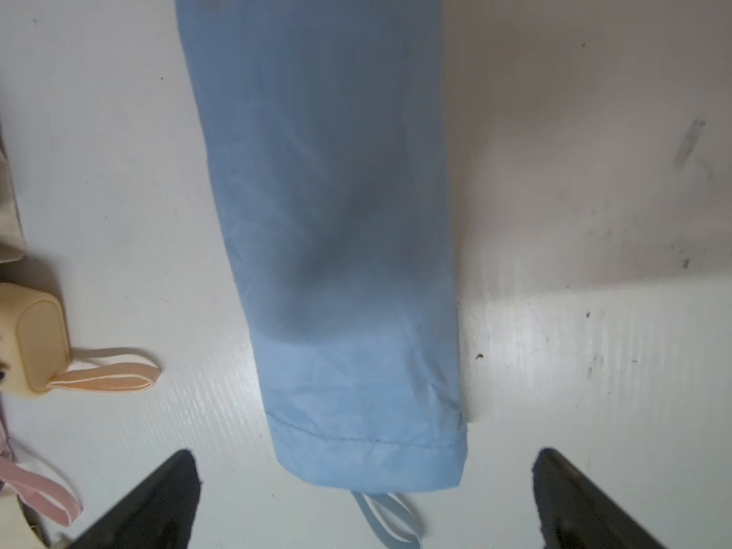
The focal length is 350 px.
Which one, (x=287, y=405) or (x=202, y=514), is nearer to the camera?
(x=287, y=405)

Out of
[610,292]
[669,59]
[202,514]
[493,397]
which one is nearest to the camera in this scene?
[669,59]

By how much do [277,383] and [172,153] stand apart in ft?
0.32

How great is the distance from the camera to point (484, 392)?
0.505ft

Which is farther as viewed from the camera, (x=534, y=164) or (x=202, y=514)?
(x=202, y=514)

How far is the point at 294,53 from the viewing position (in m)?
0.09

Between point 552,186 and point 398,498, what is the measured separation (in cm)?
15.4

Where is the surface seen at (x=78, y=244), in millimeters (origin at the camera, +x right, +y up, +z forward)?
(-138, 14, 168)

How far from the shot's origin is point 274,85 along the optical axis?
9.5cm

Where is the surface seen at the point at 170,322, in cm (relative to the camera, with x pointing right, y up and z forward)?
(-9.6, -2.2, 17.2)

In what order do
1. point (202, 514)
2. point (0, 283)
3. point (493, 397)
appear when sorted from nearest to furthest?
point (493, 397) → point (0, 283) → point (202, 514)

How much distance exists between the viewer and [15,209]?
0.17 metres

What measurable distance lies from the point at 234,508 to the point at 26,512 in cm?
17.4

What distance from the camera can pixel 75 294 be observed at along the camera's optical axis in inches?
7.01

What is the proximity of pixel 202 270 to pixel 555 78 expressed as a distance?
15.3 centimetres

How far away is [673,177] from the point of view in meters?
0.12

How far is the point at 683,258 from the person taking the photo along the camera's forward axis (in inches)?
4.89

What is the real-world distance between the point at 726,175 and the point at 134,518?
0.603 ft

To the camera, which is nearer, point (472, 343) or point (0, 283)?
point (472, 343)

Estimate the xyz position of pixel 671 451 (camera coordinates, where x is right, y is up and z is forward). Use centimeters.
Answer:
(12.5, -6.8, 14.8)

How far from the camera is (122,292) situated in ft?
0.56

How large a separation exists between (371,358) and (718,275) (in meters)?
0.12

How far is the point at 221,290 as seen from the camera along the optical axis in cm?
16.1
